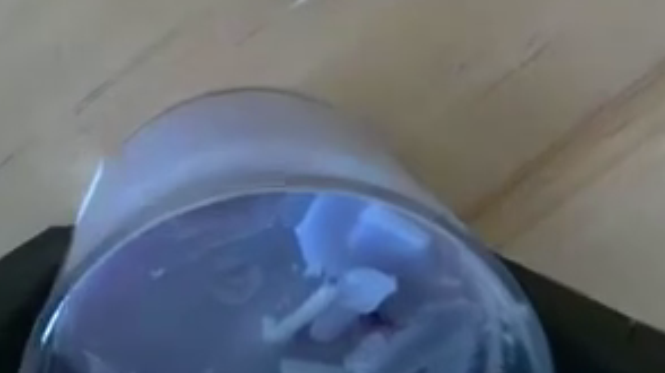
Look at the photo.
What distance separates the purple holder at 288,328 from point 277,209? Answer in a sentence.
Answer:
The straight-line distance between the purple holder at 288,328 and point 277,209 is 1.3cm.
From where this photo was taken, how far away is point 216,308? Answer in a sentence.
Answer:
Measured from the camera, point 216,308 is 7.5cm away.
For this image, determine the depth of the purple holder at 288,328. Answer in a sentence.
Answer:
Measured from the camera, the purple holder at 288,328 is 7.7cm away.
